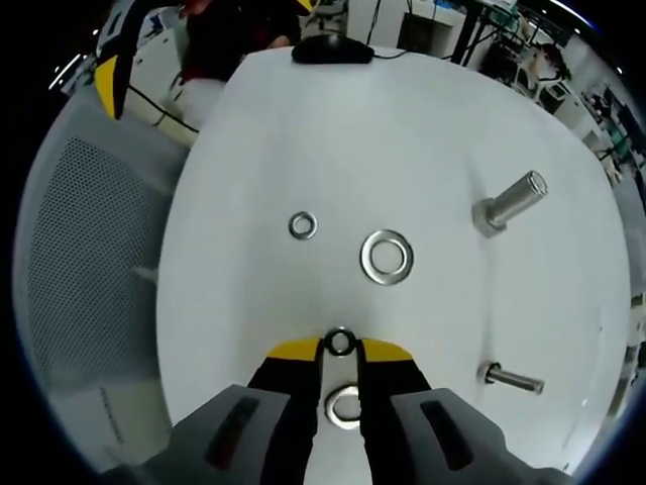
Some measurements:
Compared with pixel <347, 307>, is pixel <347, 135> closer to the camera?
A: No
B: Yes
A
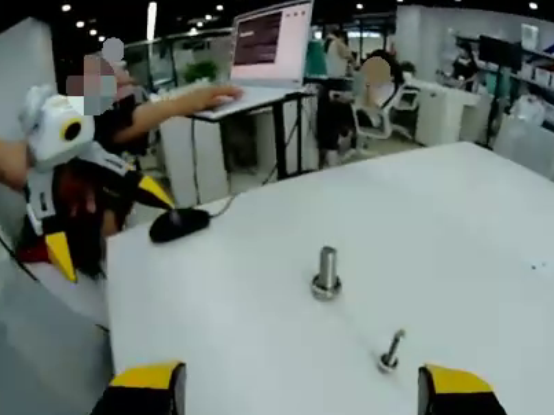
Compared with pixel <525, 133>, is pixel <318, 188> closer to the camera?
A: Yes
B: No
A
